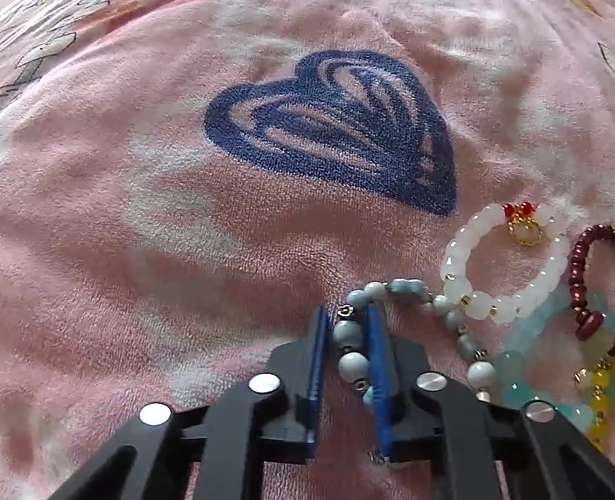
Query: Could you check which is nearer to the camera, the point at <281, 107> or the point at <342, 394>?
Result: The point at <342, 394>
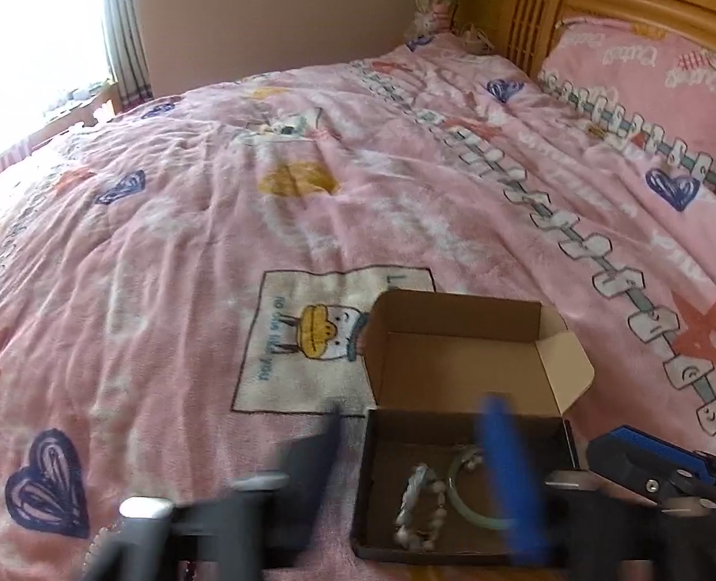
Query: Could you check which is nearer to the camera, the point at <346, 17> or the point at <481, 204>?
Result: The point at <481, 204>
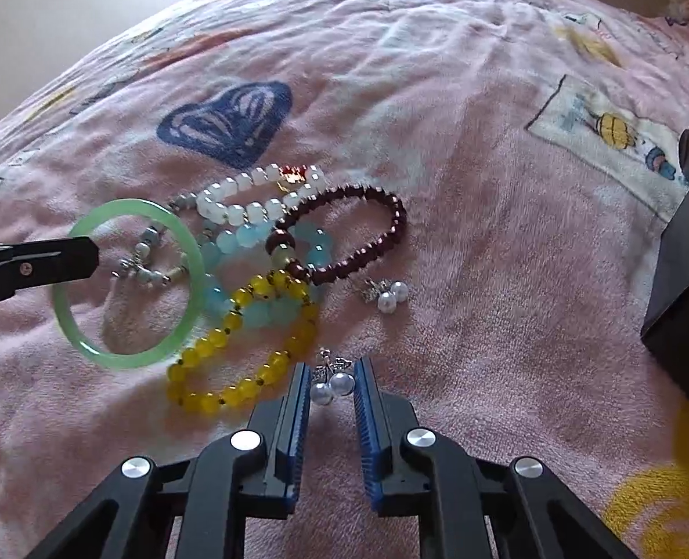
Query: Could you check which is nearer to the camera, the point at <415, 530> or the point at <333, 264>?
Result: The point at <415, 530>
